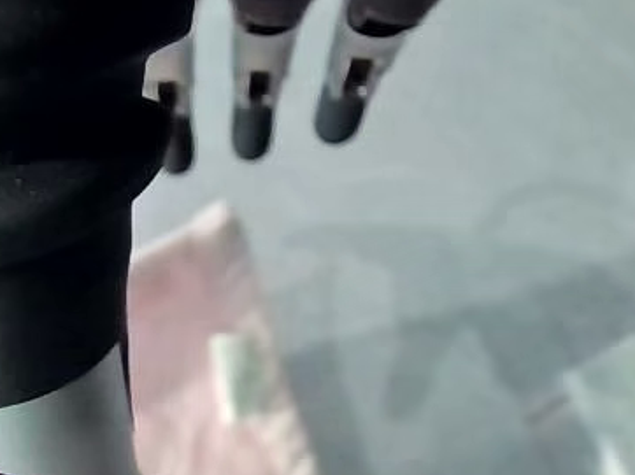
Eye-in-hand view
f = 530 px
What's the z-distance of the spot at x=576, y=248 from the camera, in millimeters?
~457 millimeters.
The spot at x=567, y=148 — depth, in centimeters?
~50 centimeters.
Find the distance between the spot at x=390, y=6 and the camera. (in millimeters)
~113 millimeters.
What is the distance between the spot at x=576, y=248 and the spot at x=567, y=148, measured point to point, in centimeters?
~9 centimeters.
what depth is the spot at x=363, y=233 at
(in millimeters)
~364 millimeters.
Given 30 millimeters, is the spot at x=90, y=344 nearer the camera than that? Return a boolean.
False
